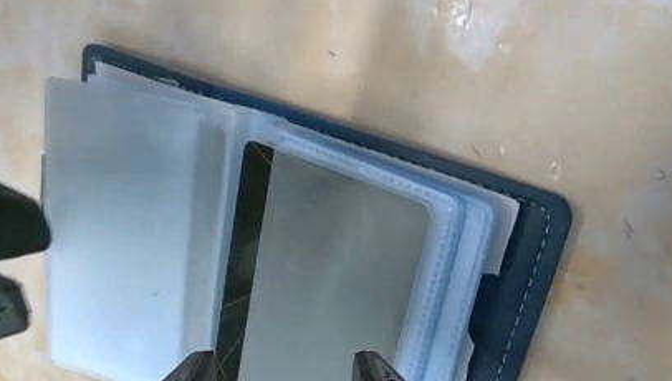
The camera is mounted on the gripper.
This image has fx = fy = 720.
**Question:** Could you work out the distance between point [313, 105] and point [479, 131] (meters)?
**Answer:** 0.045 meters.

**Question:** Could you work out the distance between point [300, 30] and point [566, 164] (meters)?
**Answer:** 0.074 meters.

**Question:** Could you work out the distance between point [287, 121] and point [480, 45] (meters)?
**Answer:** 0.052 meters.

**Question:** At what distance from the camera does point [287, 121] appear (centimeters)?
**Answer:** 18.2 centimeters.

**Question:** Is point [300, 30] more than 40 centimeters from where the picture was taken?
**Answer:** No.

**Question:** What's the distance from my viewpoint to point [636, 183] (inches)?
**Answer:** 5.4 inches.

